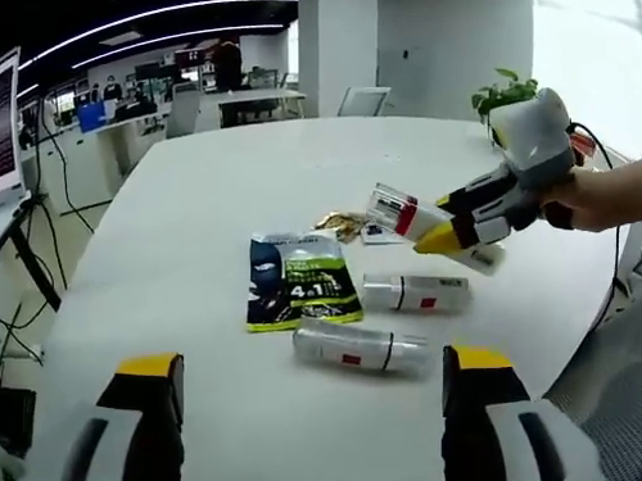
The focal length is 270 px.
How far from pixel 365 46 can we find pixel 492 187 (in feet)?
10.222

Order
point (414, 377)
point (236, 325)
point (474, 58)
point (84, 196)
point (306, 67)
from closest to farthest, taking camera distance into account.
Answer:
1. point (414, 377)
2. point (236, 325)
3. point (84, 196)
4. point (474, 58)
5. point (306, 67)

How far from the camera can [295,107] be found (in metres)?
2.765

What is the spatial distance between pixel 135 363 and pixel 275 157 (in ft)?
2.139

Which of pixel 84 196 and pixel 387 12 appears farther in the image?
pixel 387 12

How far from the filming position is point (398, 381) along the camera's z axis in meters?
0.210

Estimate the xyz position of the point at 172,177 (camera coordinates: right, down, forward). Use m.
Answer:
(-0.363, -0.151, 0.582)

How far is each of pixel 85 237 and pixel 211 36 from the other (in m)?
5.231

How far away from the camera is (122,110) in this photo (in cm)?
182.7

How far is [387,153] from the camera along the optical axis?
0.710 metres

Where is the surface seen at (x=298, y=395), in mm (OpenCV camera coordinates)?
(-18, 130, 201)

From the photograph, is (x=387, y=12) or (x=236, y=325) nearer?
(x=236, y=325)

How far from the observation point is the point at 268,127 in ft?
3.195

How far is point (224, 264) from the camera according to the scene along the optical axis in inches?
13.13

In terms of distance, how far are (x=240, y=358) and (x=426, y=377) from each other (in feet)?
0.561

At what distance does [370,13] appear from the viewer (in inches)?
87.99

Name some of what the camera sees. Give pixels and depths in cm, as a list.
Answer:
- held bottle [403,213]: 26.3 cm
- glossy white bench [215,190]: 51.2 cm
- small gold foil packet [342,225]: 40.5 cm

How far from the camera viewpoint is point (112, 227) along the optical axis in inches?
15.64
